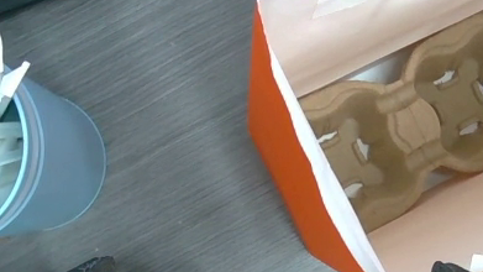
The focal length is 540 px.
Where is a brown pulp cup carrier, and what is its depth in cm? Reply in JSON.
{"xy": [465, 111], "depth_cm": 43.7}
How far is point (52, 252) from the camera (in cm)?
41.3
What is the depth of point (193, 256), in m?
0.422
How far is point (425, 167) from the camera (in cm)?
39.9
